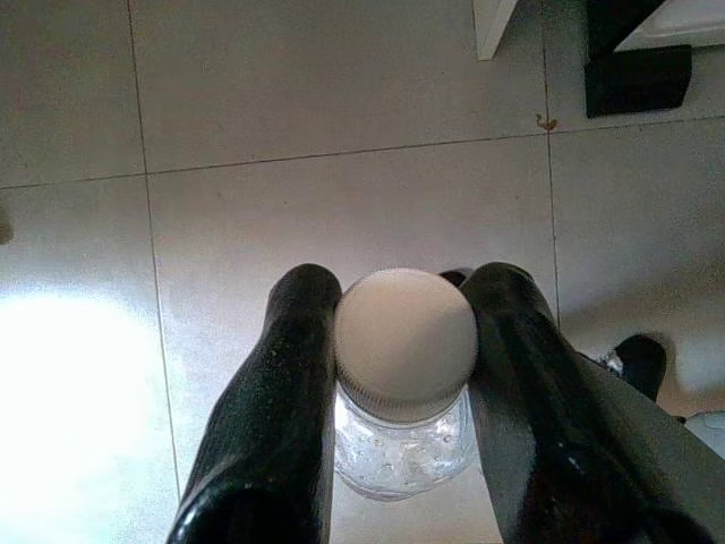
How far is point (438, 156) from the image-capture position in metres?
0.64

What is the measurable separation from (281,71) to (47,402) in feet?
2.08

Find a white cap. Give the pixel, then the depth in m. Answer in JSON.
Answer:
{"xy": [404, 340], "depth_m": 0.081}

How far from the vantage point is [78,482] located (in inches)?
29.11

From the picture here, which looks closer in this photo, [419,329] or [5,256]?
[419,329]

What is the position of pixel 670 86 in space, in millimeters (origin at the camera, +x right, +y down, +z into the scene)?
(380, -230, 574)

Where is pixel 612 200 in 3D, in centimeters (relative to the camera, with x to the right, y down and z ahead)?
(33.1, -9.5, 61.9)

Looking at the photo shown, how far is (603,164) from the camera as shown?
617 millimetres

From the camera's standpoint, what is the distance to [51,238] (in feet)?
2.32

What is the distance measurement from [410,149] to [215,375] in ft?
1.45

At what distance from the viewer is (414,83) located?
2.070ft

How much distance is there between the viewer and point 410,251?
0.65 meters

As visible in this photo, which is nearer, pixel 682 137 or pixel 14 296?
pixel 682 137

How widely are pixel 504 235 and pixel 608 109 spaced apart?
0.679 ft

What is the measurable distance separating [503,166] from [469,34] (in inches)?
7.20

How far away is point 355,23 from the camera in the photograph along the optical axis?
633 mm

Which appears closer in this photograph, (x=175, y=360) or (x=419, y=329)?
(x=419, y=329)

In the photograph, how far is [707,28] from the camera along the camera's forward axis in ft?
1.74
